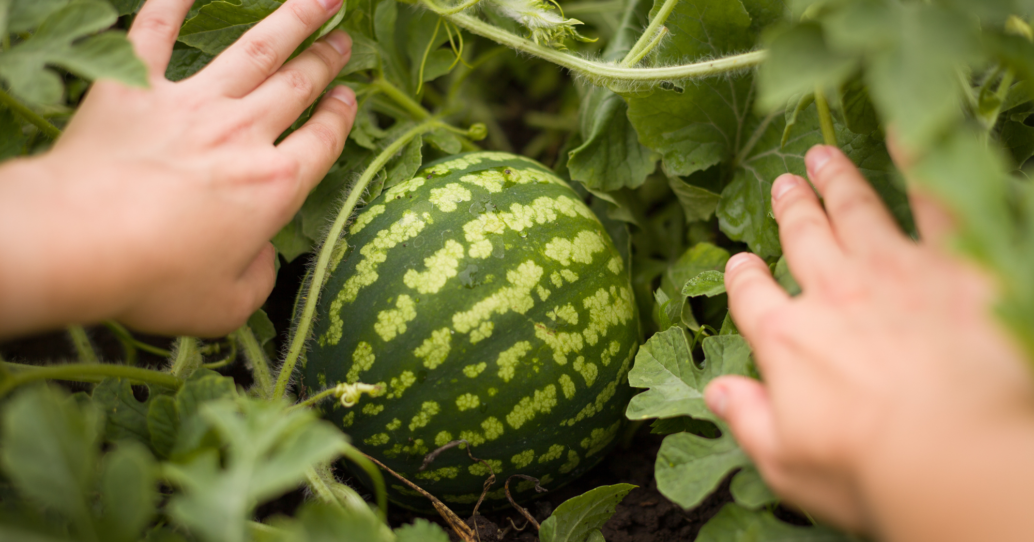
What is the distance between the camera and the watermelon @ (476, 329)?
368mm
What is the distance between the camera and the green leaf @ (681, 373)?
354mm
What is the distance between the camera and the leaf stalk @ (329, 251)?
398mm
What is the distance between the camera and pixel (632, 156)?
469mm
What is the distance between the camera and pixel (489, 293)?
372mm
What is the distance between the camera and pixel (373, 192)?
428mm
